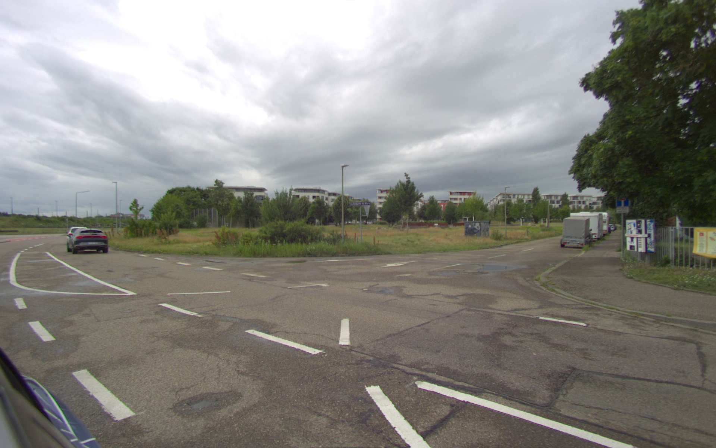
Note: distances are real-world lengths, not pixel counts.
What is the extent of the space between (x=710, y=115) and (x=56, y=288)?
752 inches

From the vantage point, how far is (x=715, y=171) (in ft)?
32.3

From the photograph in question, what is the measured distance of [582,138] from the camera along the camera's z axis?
13.6 m

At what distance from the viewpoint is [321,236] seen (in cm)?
2322

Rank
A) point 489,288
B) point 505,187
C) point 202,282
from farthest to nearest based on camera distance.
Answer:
1. point 505,187
2. point 202,282
3. point 489,288

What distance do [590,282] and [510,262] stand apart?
6226 mm

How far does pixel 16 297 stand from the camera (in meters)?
8.43

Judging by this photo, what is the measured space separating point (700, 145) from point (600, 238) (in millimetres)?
26550

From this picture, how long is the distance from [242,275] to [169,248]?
1655cm

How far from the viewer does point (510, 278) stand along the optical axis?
1089 centimetres

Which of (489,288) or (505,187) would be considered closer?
(489,288)

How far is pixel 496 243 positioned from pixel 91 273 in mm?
27683

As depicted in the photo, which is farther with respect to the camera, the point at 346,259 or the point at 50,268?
the point at 346,259

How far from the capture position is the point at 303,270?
539 inches

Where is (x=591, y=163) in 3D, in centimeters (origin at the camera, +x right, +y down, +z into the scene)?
(832, -201, 1295)

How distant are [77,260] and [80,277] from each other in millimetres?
8216

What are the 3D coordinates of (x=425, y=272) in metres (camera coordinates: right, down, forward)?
(2.41, 1.61, 12.33)

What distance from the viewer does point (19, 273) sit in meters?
12.9

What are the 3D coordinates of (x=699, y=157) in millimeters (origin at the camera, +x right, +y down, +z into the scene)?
(10220, -1864, 10949)

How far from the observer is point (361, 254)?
21405mm

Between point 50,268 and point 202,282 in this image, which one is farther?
point 50,268

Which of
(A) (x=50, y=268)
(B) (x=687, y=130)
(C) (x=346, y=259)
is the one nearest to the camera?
(B) (x=687, y=130)

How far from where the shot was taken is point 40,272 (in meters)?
13.3
